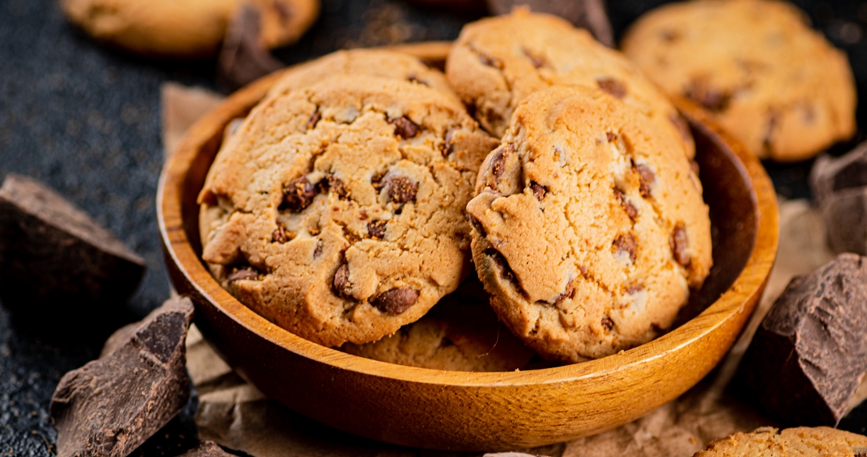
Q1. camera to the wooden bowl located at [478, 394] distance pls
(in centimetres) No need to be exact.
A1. ~27 cm

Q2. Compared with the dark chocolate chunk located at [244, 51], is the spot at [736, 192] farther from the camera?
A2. No

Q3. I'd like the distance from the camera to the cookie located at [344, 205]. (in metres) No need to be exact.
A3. ~0.29 m

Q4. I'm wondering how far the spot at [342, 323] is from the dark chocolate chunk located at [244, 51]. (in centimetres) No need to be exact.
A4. ~20 cm

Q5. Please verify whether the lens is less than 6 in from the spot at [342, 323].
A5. No

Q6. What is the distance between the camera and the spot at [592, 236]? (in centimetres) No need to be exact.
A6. ~28 cm

